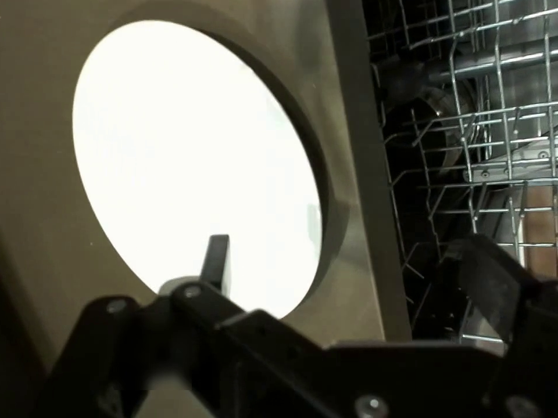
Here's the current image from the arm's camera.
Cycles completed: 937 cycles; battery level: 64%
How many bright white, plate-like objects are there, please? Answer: There is one bright white, plate-like object.
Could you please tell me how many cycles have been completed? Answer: So far, 937 cycles have been completed.
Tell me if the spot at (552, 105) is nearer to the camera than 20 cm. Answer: No.
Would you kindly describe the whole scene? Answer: A bright white, round object lies on a dull metallic surface, with black gripper parts reaching in along the bottom of the view. On the right there is a metal wire rack, with a dark space around it.
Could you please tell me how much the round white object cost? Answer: I'm sorry, but I can't tell its price from a photo.
